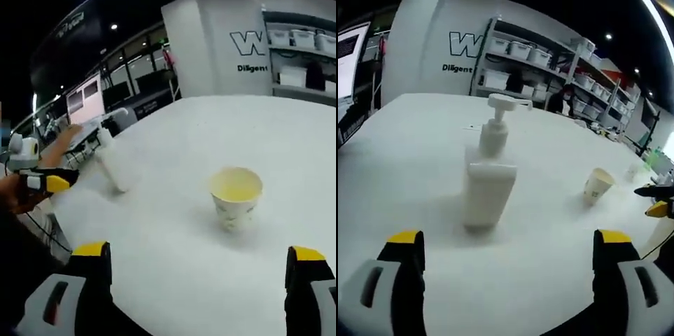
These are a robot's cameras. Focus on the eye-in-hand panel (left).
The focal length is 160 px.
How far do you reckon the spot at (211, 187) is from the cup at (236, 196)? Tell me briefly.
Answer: Somewhere around 5.3 cm.
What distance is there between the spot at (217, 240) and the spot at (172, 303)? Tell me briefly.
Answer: Roughly 12.1 cm in a straight line.
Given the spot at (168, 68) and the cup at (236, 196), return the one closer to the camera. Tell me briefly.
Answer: Should be the cup at (236, 196).
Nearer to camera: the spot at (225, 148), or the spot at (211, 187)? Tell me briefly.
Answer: Looks like the spot at (211, 187).
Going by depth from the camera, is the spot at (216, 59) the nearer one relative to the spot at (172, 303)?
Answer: no
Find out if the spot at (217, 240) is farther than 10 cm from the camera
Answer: yes
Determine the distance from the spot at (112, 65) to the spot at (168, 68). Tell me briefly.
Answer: 255.2 cm or so.
